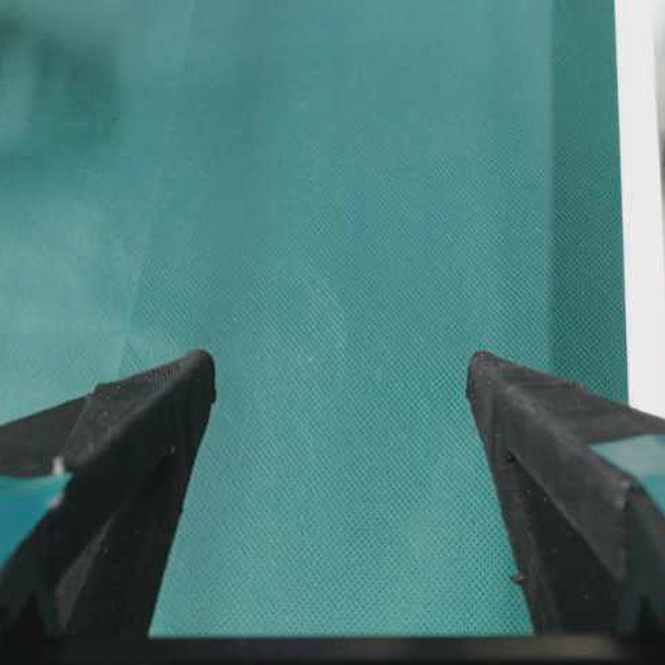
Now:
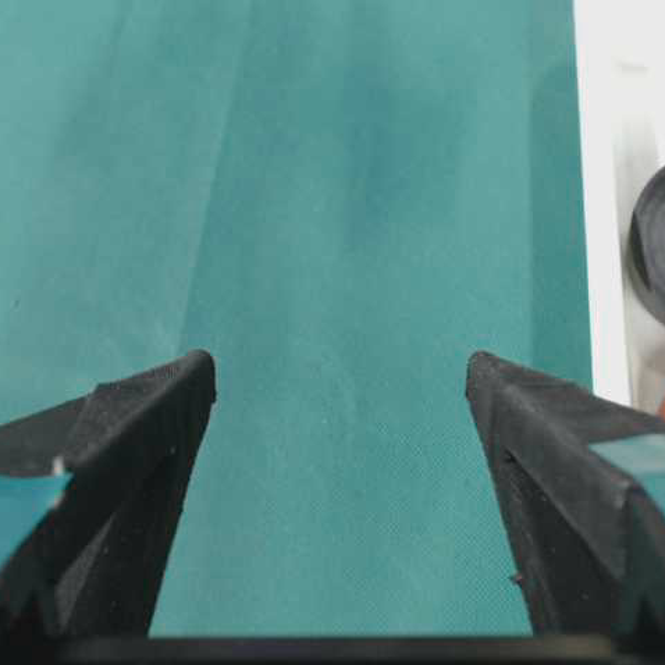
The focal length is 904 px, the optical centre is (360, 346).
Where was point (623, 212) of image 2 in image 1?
[664, 105]
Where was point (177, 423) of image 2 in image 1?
on the gripper
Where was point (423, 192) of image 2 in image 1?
[427, 86]
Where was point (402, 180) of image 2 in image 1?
[403, 71]
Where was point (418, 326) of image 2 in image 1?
[421, 246]
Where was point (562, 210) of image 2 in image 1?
[589, 105]
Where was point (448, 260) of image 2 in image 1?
[456, 167]
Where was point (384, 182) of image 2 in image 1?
[382, 75]
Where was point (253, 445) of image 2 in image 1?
[234, 388]
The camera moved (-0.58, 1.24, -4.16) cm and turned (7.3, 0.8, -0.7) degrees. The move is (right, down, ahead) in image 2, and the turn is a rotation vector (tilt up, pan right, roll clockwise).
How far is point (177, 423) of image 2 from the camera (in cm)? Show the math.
Same point in image 1: it moves with the camera, so can't triangulate
Depth by eye ≈ 13.2 cm
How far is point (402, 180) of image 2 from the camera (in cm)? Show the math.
Same point in image 1: (403, 71)
Lens distortion: small
Corrected for the turn = (403, 71) rotated by (-7.3, -0.8, 0.7) degrees = (392, 193)
Parallax in y = 193 − 180 = 13 px
Pixels from centre = 193 − 346 = -153 px
Depth = (focal length × move down − pixels from centre × move ahead) ÷ parallax = (904 × 1.24 − (-153) × (-4.16)) ÷ 13 = (1120.96 − 636.48) ÷ 13 = 484.48 ÷ 13 = 37.3 cm
